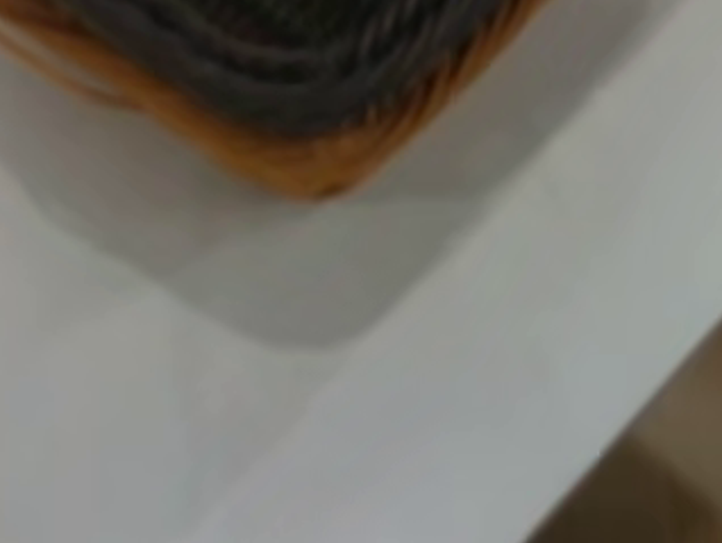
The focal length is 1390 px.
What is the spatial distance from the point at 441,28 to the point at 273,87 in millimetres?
45

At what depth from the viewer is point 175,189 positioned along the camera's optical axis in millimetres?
447

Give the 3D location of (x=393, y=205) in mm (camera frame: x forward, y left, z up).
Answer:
(444, -10, 21)

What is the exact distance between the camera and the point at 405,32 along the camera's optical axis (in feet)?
1.125

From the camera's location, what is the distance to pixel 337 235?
44.0 cm

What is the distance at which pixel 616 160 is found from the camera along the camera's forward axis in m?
0.450

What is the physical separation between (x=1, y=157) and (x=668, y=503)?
0.888 m

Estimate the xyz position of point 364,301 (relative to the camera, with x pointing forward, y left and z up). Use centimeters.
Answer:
(43.0, -0.1, -0.9)

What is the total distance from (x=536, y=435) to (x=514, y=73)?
12.7 cm

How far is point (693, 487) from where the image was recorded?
1224 millimetres

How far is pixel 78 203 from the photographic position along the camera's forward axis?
0.447 meters

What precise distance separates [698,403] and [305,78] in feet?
3.226

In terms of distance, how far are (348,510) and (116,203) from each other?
12.4cm

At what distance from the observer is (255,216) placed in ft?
1.453

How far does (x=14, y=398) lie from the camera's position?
419 millimetres

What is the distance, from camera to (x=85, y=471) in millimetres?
409

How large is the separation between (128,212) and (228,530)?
108 millimetres

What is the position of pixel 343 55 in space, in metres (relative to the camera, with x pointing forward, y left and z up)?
(0.341, 0.004, 0.053)
